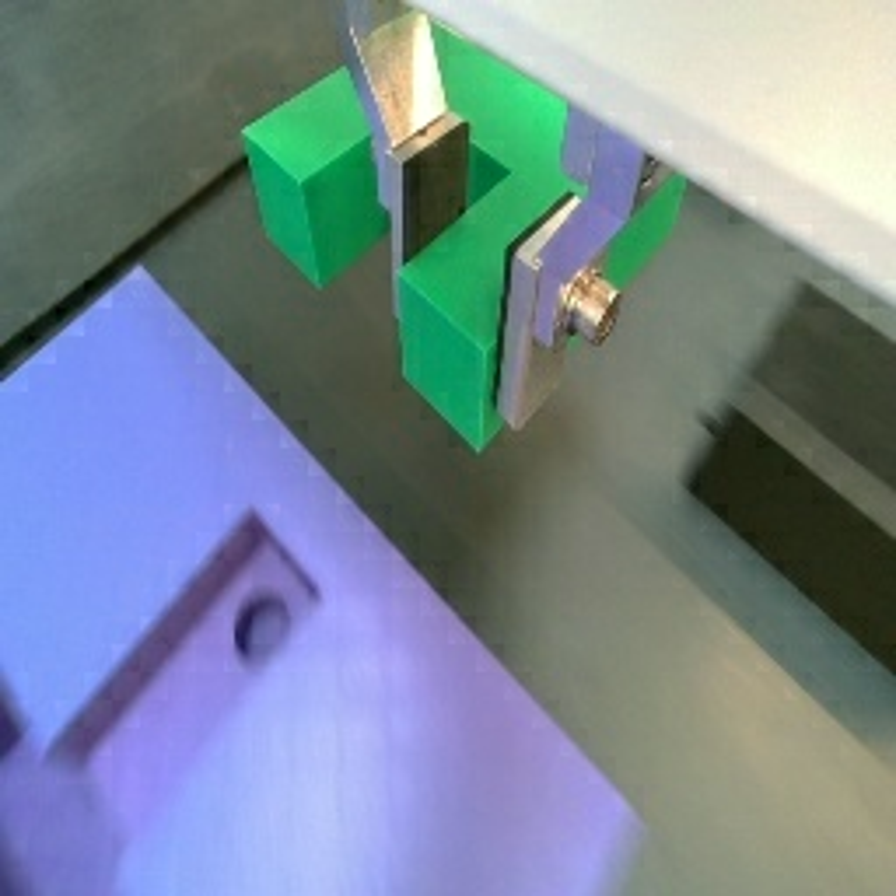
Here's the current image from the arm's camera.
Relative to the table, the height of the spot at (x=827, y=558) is 2.3 centimeters.
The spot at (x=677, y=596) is 0.0 centimeters above the table.
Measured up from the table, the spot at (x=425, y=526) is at 0.0 centimeters.
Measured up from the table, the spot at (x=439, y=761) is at 5.4 centimeters.
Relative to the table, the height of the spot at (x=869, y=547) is 3.9 centimeters.
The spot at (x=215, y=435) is 5.4 centimeters above the table.
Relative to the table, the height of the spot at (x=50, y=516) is 5.4 centimeters.
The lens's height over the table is 21.7 centimeters.
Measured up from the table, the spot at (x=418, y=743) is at 5.4 centimeters.
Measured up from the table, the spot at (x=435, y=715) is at 5.4 centimeters.
